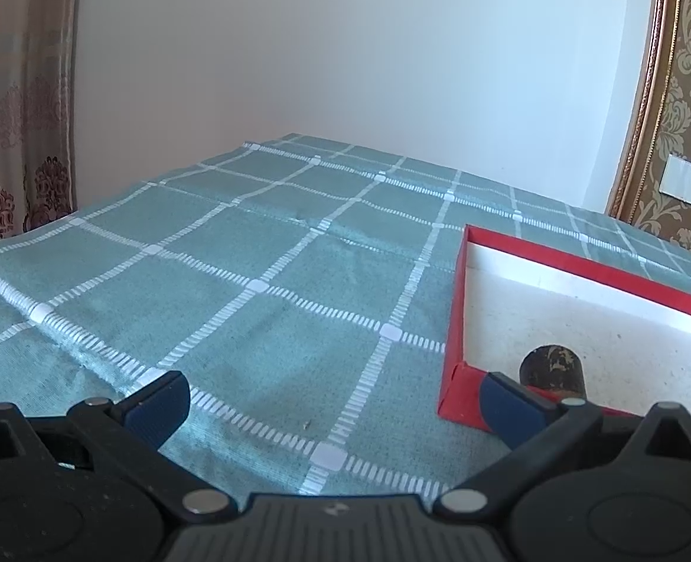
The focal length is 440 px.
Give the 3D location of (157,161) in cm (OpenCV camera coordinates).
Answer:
(-41.4, -26.2, 88.5)

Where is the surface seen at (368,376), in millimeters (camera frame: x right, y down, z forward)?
(12, 49, 223)

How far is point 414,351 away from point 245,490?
0.427 ft

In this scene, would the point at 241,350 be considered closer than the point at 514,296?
Yes

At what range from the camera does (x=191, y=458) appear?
0.158m

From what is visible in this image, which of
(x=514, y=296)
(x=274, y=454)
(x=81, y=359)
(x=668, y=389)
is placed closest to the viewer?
(x=274, y=454)

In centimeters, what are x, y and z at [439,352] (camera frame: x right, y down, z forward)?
(5.5, 4.2, 25.0)

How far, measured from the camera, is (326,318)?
0.262 m

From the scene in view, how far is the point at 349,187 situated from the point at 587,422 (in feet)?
1.425

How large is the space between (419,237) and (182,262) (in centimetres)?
21.0

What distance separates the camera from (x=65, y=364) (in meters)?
0.182

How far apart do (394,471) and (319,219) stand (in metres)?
0.260

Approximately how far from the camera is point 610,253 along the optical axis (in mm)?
473

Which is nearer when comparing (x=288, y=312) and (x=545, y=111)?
(x=288, y=312)

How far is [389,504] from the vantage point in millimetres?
62

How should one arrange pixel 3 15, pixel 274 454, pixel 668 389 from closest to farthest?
pixel 274 454 → pixel 668 389 → pixel 3 15

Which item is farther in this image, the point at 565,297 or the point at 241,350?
the point at 565,297

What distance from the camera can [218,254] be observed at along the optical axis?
306mm

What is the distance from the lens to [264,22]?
0.752m

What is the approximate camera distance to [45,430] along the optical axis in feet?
0.264

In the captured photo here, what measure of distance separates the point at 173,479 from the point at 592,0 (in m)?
1.036

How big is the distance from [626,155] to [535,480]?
2.969ft

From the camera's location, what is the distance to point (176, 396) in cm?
12.5
